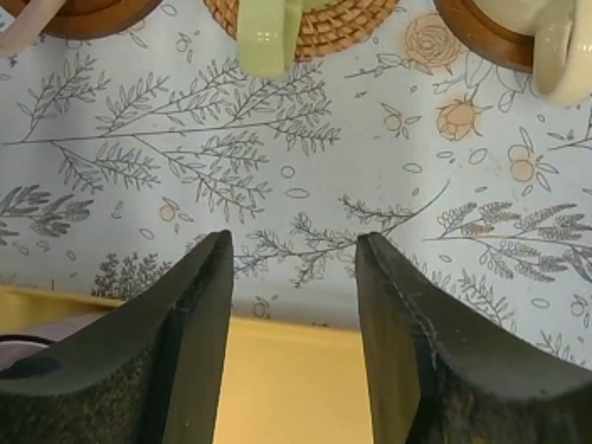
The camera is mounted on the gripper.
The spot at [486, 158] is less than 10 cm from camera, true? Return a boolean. False
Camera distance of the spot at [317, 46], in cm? 30.8 cm.
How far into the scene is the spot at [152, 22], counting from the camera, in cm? 32.2 cm.
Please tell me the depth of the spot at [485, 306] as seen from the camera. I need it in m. 0.307 m.
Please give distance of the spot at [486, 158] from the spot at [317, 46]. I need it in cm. 9.6 cm.
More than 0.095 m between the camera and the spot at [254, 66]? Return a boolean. True
